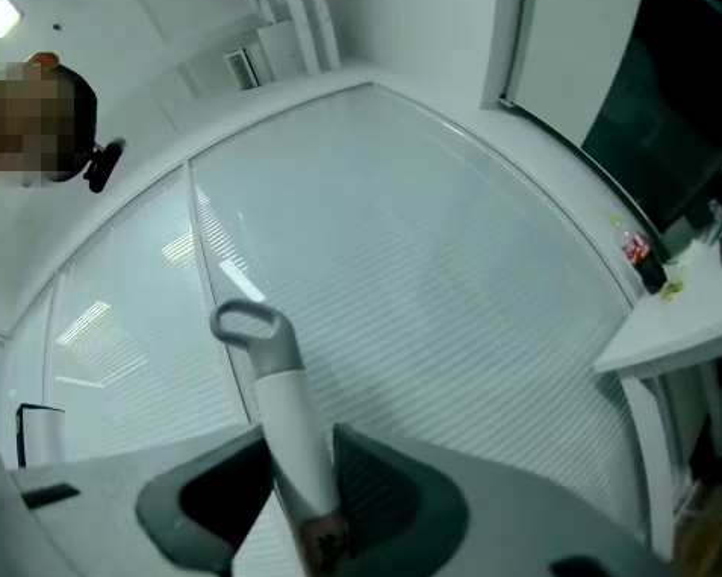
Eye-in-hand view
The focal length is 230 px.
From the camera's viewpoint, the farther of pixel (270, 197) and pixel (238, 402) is pixel (270, 197).
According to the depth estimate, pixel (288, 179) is 78.8 centimeters from the camera.
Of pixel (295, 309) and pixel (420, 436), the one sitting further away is pixel (295, 309).
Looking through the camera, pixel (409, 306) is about 56.2 centimeters away.
